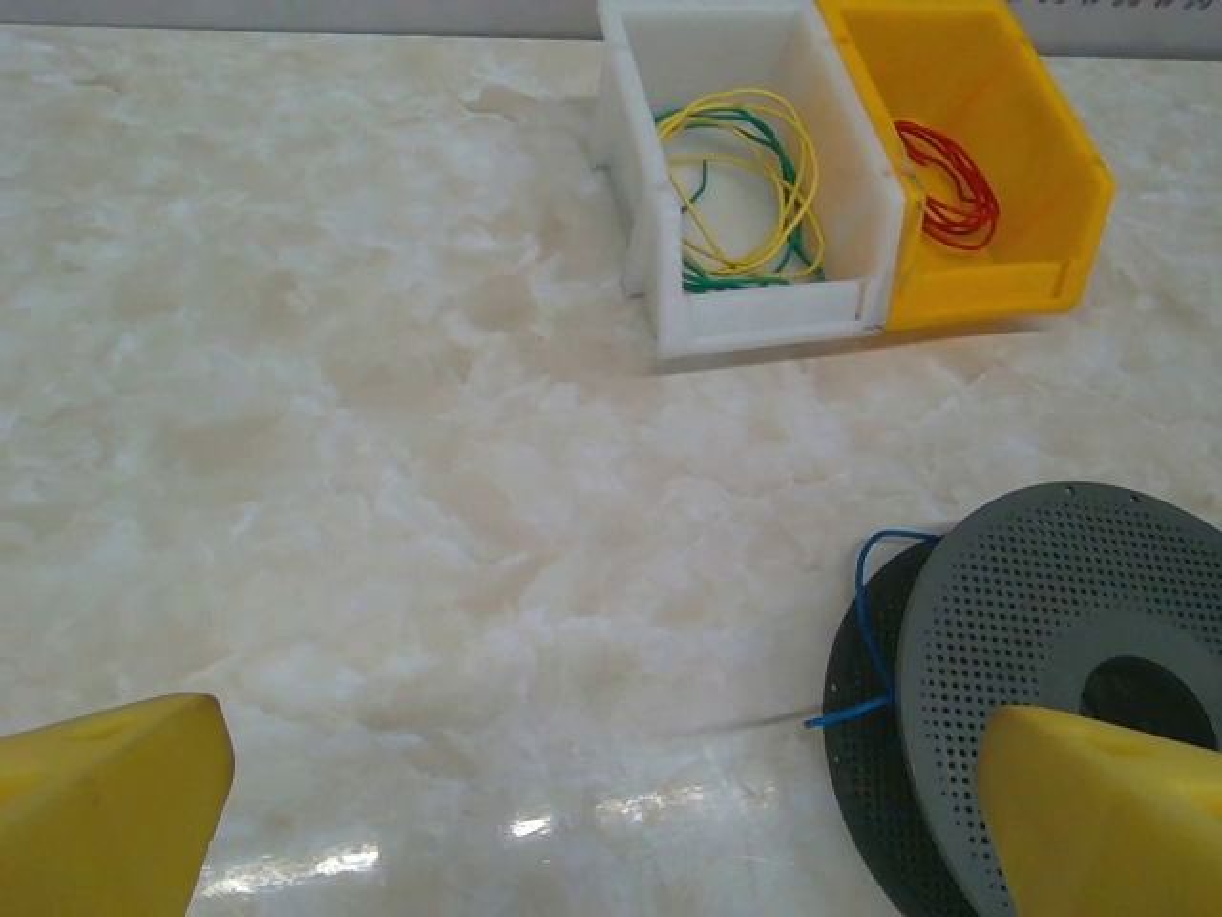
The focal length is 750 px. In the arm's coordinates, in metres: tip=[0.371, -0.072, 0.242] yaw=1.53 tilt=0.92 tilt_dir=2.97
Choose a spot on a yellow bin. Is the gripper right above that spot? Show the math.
Yellow bin: at (993, 287)
Going straight down, the gripper lands at: (500, 800)
Gap right in the image: about 0.235 m
Gap up in the image: about 0.246 m
Image right, in the arm's axes = (cos(yaw), sin(yaw)) = (cos(1.53), sin(1.53)) = (0.041, 0.999)
Image up, in the arm's axes = (-sin(yaw), cos(yaw)) = (-0.999, 0.041)
Move = gap right * image right + gap up * image up = 0.235 * (0.041, 0.999) + 0.246 * (-0.999, 0.041) = (-0.236, 0.245) m
Target = tip + move = (0.371, -0.072) + (-0.236, 0.245) = (0.135, 0.173) m
Length of the move = sqrt((-0.236)^2 + 0.245^2) = 0.340 m
Lined up (within 0.02 m)? 0.340 >= 0.02, so no
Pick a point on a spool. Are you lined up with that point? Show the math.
Spool: at (1070, 631)
Going straight down, the gripper lands at: (500, 800)
Gap right in the image: about 0.209 m
Gap up in the image: about 0.061 m
Image right, in the arm's axes = (cos(yaw), sin(yaw)) = (cos(1.53), sin(1.53)) = (0.041, 0.999)
Image up, in the arm's axes = (-sin(yaw), cos(yaw)) = (-0.999, 0.041)
Move = gap right * image right + gap up * image up = 0.209 * (0.041, 0.999) + 0.061 * (-0.999, 0.041) = (-0.052, 0.211) m
Target = tip + move = (0.371, -0.072) + (-0.052, 0.211) = (0.319, 0.139) m
Length of the move = sqrt((-0.052)^2 + 0.211^2) = 0.217 m
Lined up (within 0.02 m)? 0.217 >= 0.02, so no
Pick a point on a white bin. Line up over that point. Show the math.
White bin: at (650, 230)
Going straight down, the gripper lands at: (500, 800)
Gap right in the image: about 0.048 m
Gap up in the image: about 0.238 m
Image right, in the arm's axes = (cos(yaw), sin(yaw)) = (cos(1.53), sin(1.53)) = (0.041, 0.999)
Image up, in the arm's axes = (-sin(yaw), cos(yaw)) = (-0.999, 0.041)
Move = gap right * image right + gap up * image up = 0.048 * (0.041, 0.999) + 0.238 * (-0.999, 0.041) = (-0.236, 0.058) m
Target = tip + move = (0.371, -0.072) + (-0.236, 0.058) = (0.135, -0.014) m
Length of the move = sqrt((-0.236)^2 + 0.058^2) = 0.243 m
Already lined up (within 0.02 m)? 0.243 >= 0.02, so no
